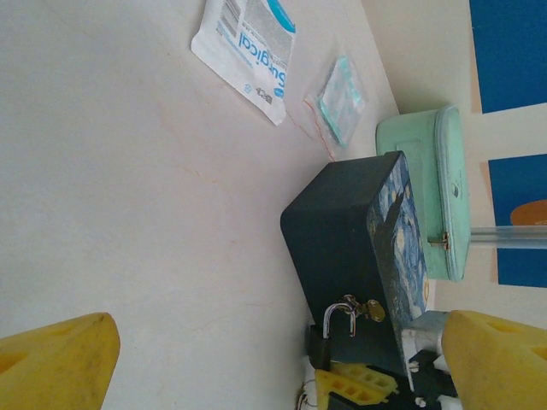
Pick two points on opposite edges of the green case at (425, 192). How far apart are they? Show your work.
True span ≈ 24.2 cm
Edges: (416, 113), (436, 278)
Apparent span = sqrt((436 - 416)^2 + (278 - 113)^2) = 166 px
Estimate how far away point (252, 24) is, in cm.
24.9
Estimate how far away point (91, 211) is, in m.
0.150
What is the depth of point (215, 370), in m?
0.206
